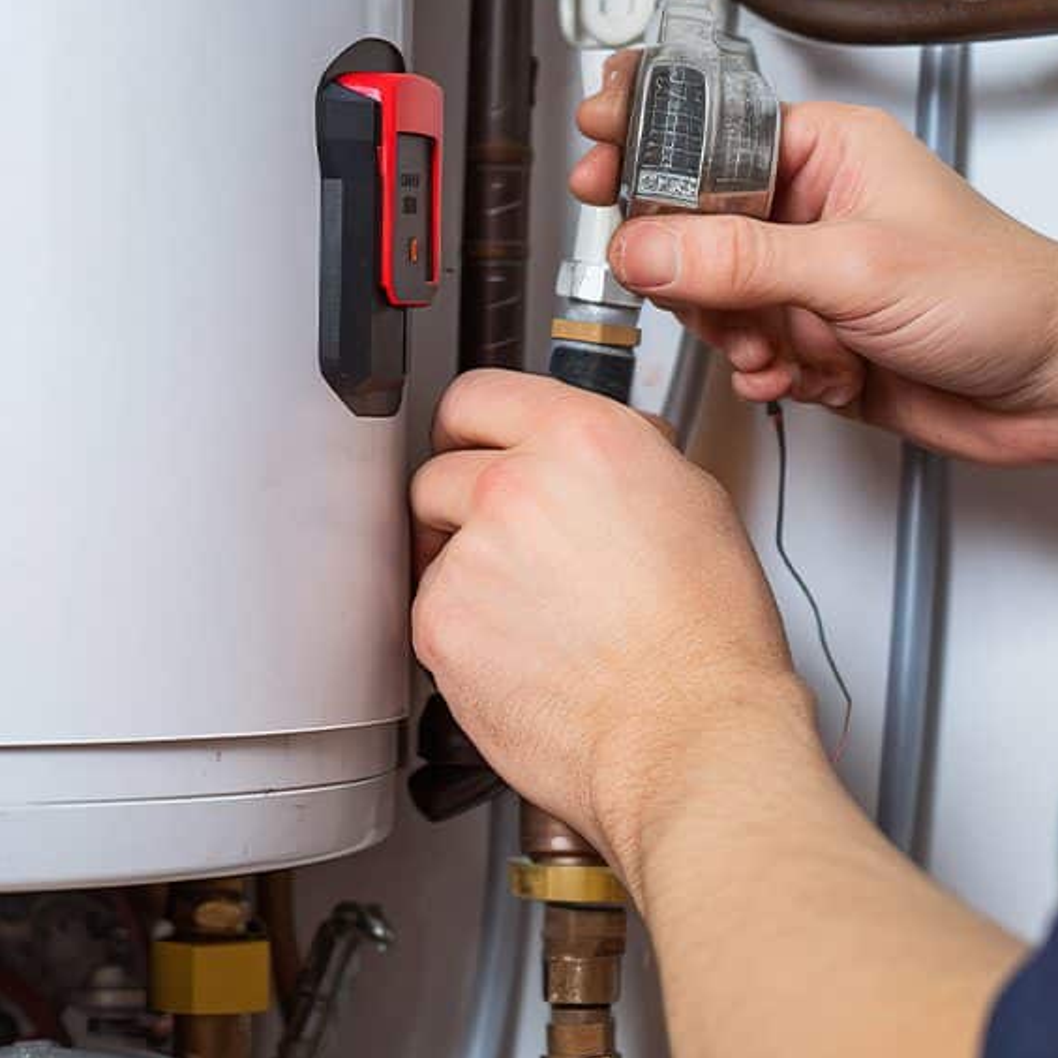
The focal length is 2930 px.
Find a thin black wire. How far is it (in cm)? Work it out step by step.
Pixel: (800, 582)
Opposite edges: (770, 402), (845, 747)
Size in pixels = √((845 - 770)² + (747 - 402)²) = 353 px
True size ≈ 9.2 cm
Depth = focal length × true size / size in pixels = 2930 × 9.2 / 353 = 76.4 cm
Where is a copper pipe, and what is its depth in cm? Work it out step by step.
Pixel: (280, 933)
Opposite edges: (274, 871), (287, 1017)
Size in pixels = √((287 - 274)² + (1017 - 871)²) = 147 px
True size ≈ 4.1 cm
Depth = focal length × true size / size in pixels = 2930 × 4.1 / 147 = 81.7 cm
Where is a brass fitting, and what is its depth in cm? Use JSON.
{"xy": [214, 987], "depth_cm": 75.1}
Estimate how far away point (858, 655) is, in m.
0.781
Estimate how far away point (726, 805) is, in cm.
56.1
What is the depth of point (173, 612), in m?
0.624
